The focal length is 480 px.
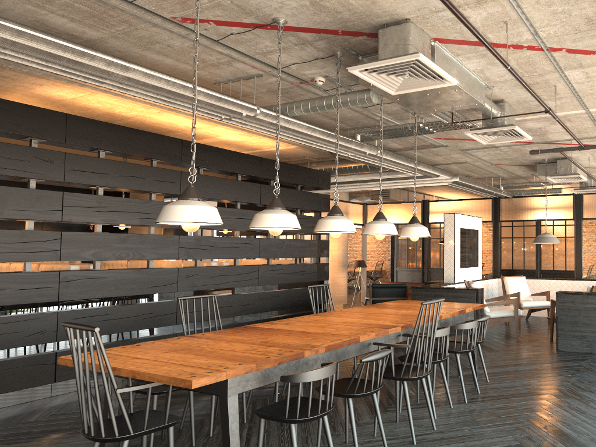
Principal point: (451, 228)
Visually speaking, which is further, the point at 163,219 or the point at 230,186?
the point at 230,186

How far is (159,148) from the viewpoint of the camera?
5.58 m

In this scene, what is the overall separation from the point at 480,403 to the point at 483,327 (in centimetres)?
96

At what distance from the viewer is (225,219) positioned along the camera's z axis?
6370mm

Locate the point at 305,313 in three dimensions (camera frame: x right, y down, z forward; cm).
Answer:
(-231, 135, 770)

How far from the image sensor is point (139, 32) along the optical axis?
3.77 m

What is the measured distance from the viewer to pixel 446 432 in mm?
3747

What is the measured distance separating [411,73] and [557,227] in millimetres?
9195

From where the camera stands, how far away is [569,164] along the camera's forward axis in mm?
8652

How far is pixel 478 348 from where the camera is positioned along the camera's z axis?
5.23 meters

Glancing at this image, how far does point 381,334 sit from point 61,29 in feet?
11.2

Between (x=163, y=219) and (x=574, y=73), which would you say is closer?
(x=163, y=219)

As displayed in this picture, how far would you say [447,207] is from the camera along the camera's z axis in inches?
488

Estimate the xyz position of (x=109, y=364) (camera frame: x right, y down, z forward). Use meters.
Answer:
(-1.68, 0.67, 2.37)

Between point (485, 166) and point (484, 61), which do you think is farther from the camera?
point (485, 166)

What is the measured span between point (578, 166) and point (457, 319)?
3857mm

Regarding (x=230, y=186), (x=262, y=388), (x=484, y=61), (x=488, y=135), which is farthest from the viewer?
(x=230, y=186)

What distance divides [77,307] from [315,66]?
3401 mm

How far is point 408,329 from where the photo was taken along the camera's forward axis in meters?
4.15

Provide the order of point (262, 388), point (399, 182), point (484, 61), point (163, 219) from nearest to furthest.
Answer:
point (163, 219)
point (484, 61)
point (262, 388)
point (399, 182)

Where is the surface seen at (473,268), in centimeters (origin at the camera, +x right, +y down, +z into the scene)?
(44, 80, 968)

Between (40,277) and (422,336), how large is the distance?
3768mm

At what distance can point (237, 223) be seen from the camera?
21.5ft
